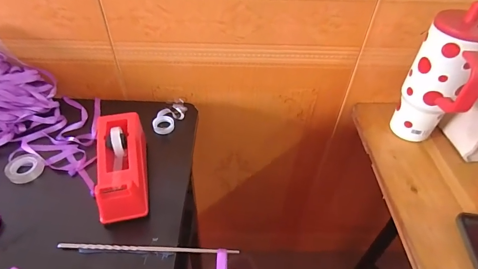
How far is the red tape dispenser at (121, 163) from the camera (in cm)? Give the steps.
Edges: (118, 114), (122, 221)
Real size ~ 15.2 cm
Apparent size = sqrt((122 - 118)**2 + (221 - 114)**2) = 107 px
Focal length ~ 310 px
Distance from the camera = focal length * real size / apparent size = 310 * 15.2 / 107 = 44.0 cm
